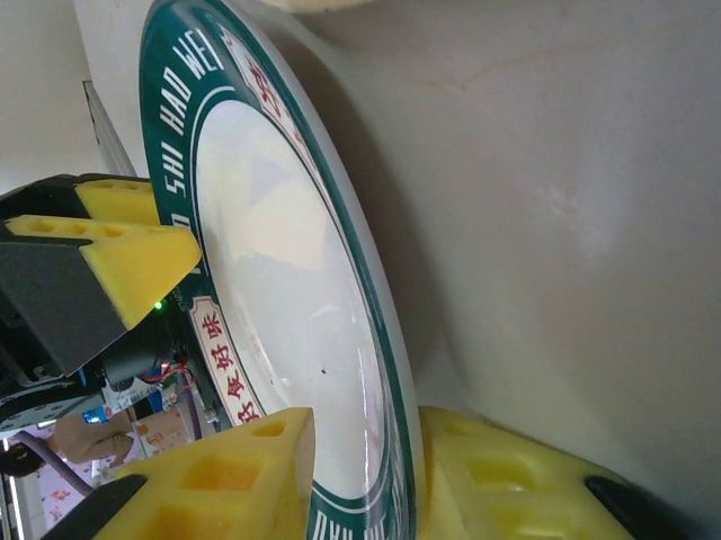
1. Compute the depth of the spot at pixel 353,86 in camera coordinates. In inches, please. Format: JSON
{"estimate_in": 3.3}
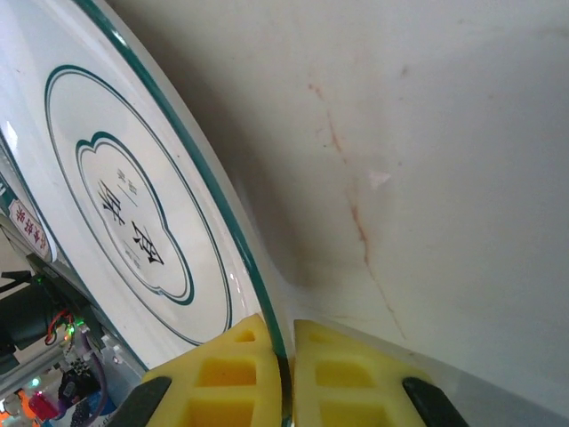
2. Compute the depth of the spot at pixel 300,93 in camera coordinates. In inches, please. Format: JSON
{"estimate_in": 2.5}
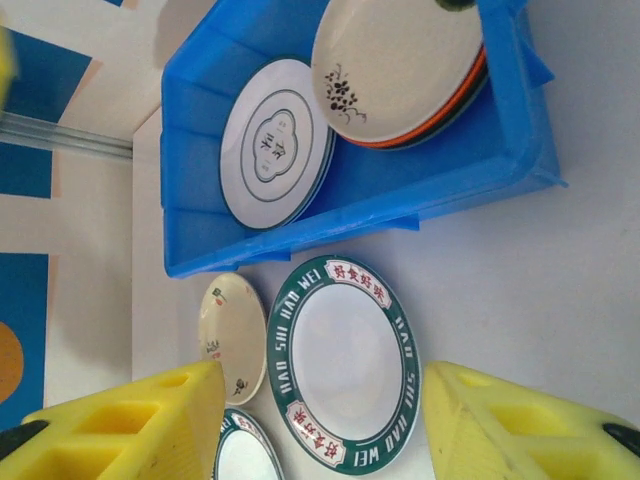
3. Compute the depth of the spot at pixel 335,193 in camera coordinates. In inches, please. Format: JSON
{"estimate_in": 14.4}
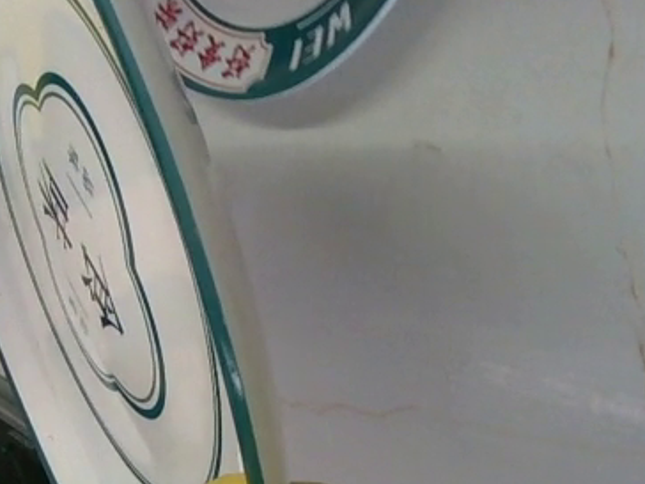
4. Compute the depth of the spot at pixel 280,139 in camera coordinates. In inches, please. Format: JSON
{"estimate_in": 9.8}
